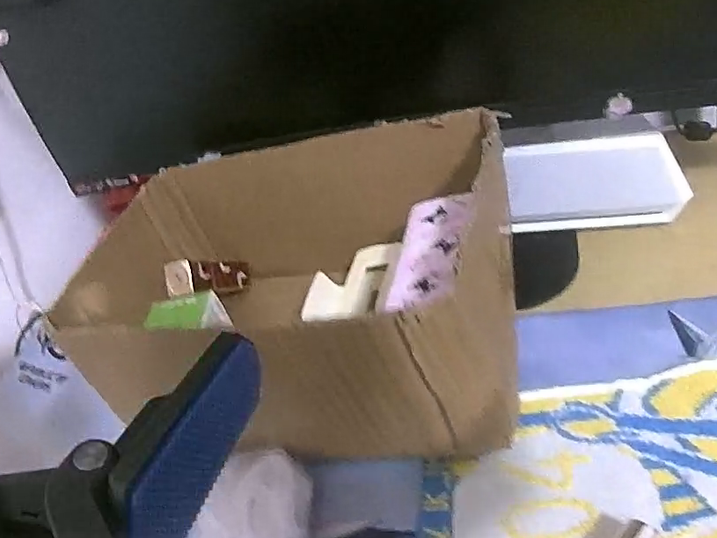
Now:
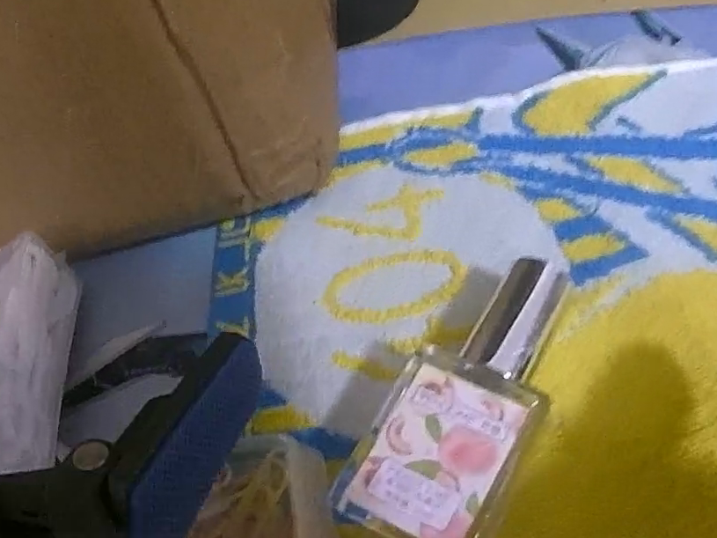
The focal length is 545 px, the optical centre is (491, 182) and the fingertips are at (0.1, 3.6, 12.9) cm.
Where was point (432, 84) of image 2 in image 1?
[588, 362]
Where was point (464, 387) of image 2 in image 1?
out of view
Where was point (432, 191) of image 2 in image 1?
[581, 455]
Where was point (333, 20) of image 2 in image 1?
[514, 283]
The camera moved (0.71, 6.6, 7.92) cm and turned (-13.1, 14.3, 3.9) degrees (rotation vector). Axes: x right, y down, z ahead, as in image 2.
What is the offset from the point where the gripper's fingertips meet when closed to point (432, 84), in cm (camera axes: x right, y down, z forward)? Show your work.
In image 1: (588, 362)
Lens distortion: too large to triangulate
Depth by eye ≈ 21.0 cm
Right of the camera = (x - centre x) × depth / focal length = (432 - 491) × 21.0 / 545 = -2.3 cm
Down from the camera = (y - centre y) × depth / focal length = (84 - 182) × 21.0 / 545 = -3.8 cm
From the fingertips = (right, down, depth) - fingertips = (-2.3, -3.8, 21.0) - (0.1, 3.6, 12.9) = (-2.4, -7.4, 8.1) cm
Between the fingers? no
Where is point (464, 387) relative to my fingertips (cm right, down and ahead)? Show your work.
In image 1: out of view, so can't triangulate
Depth by eye ≈ 10.7 cm
Right of the camera ≈ -0.5 cm
Down from the camera ≈ 4.2 cm
From the fingertips = (right, down, depth) - fingertips = (-0.5, 4.2, 10.7) - (0.1, 3.6, 12.9) = (-0.6, 0.6, -2.2) cm
Between the fingers? yes
